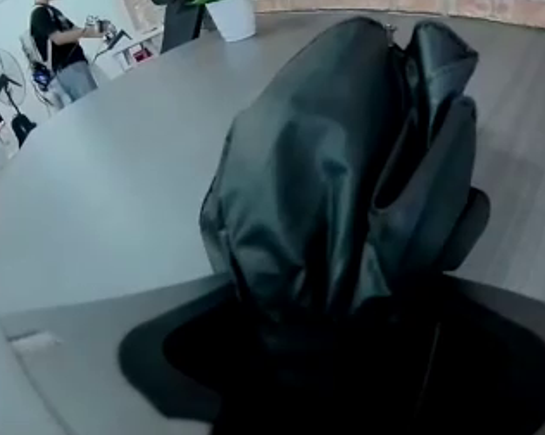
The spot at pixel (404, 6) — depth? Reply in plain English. I'd say 33.7 cm.
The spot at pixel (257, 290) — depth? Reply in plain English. I'd say 9.2 cm.
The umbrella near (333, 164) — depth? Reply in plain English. I'd say 7.8 cm.
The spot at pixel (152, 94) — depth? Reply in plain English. I'd say 41.2 cm.
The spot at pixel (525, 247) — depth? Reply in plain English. I'd say 9.4 cm.
